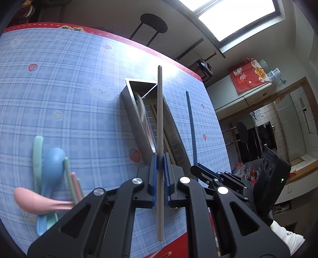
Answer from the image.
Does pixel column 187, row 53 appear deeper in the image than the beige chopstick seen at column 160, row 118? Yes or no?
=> Yes.
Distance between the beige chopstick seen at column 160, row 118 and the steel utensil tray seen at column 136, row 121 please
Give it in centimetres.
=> The distance is about 11 cm.
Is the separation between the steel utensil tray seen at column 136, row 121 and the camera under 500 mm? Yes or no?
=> Yes.
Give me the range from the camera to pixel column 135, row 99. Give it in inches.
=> Estimated at 11 in.
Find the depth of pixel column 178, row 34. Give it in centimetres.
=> Its depth is about 101 cm.
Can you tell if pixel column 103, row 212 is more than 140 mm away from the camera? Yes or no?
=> No.
